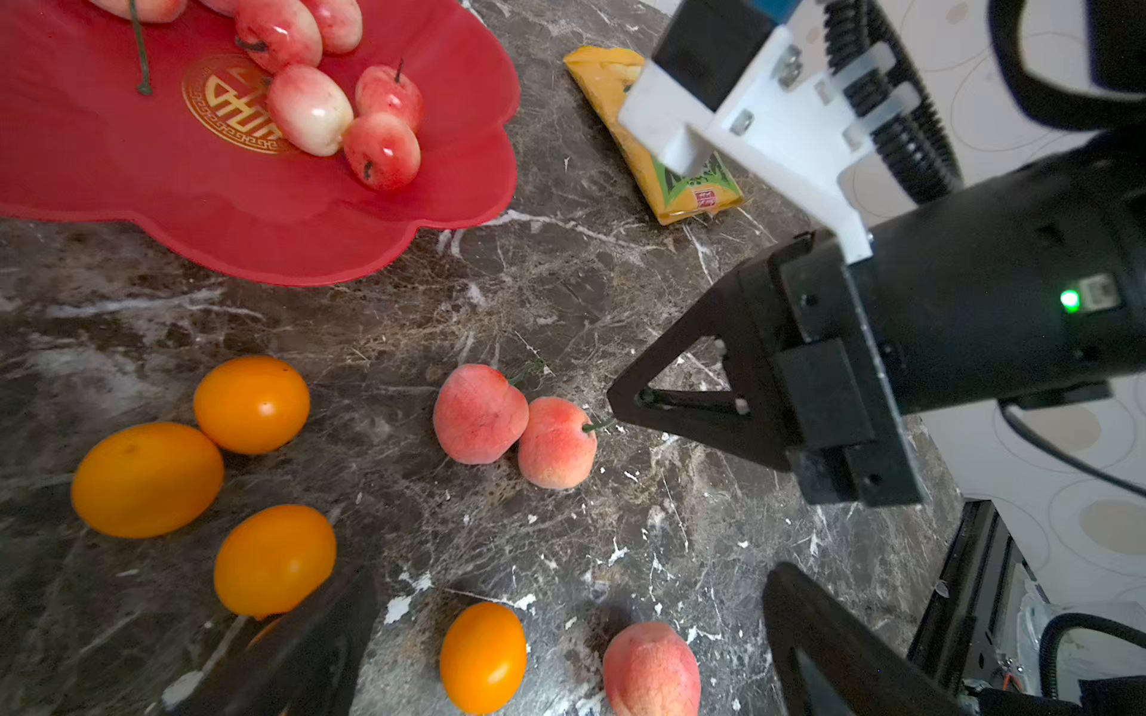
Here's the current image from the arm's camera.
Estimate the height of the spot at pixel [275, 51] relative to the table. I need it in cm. 2.5 centimetres
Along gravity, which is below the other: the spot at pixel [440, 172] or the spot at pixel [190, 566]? the spot at pixel [190, 566]
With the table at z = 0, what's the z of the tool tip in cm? 10.3 centimetres
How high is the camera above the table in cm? 19.6 centimetres
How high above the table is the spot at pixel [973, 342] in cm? 17.0 centimetres
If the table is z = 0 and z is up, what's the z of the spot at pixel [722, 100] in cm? 15.4 centimetres
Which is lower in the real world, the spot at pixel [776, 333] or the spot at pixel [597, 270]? the spot at pixel [597, 270]
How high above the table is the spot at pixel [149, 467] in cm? 3.0 centimetres
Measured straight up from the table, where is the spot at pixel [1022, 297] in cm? 18.2 centimetres
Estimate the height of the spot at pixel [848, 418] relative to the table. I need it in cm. 14.7 centimetres
